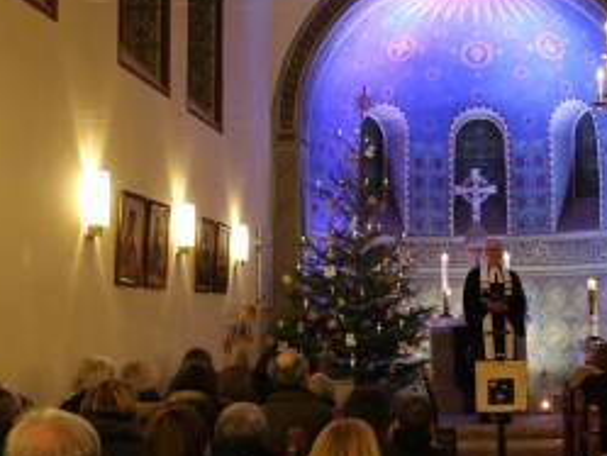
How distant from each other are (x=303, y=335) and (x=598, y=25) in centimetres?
620

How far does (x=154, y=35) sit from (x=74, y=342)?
366cm

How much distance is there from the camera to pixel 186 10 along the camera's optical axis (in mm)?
11747

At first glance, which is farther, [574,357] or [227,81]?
[574,357]

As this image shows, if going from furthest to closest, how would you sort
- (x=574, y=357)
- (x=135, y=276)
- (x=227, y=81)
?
(x=574, y=357) → (x=227, y=81) → (x=135, y=276)

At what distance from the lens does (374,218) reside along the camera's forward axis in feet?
51.5

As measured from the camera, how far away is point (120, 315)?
30.9 ft

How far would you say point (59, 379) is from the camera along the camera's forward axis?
824 cm

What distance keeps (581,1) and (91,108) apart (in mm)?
8198

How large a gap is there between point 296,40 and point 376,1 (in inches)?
54.4

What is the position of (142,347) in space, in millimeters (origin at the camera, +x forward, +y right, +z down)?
(9941, -1376, 1045)

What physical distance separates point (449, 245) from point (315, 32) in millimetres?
4287

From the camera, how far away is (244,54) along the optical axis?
14.0 meters

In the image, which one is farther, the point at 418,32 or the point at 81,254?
the point at 418,32

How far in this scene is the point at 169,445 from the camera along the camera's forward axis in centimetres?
441

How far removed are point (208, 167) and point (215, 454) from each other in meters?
6.87

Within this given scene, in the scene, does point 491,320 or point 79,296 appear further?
point 491,320

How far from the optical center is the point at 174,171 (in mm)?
11080

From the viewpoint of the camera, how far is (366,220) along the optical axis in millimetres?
14320

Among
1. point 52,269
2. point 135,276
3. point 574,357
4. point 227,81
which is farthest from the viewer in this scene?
point 574,357

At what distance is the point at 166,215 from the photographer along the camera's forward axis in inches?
428

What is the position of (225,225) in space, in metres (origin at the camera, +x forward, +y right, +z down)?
(12.95, -0.86, -0.02)

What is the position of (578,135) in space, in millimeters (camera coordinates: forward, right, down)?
(17572, 4412, -1502)
